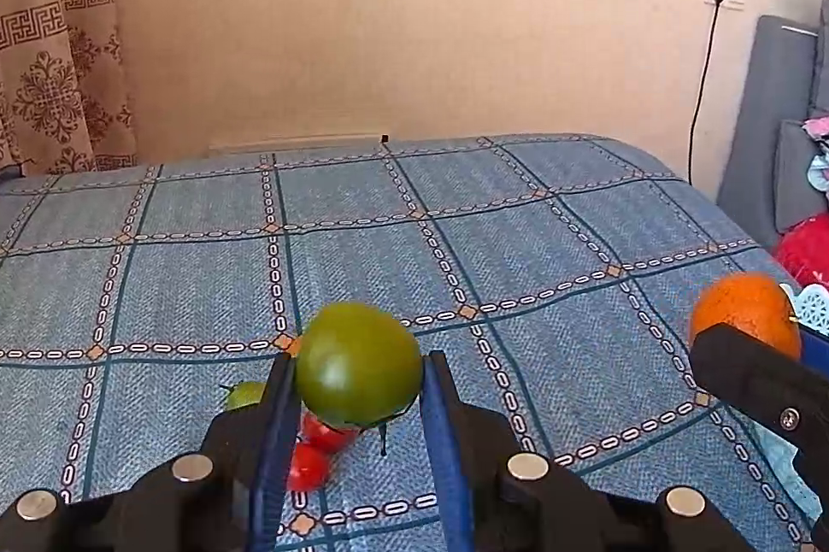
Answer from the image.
Euclidean the orange fruit near x=751, y=303–the green fruit near x=357, y=369 (centimetres):
10.8
object width the green fruit near x=357, y=369 (centimetres):
2.8
the blue checked bedspread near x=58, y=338 distance to camera (centimetres):
31.7
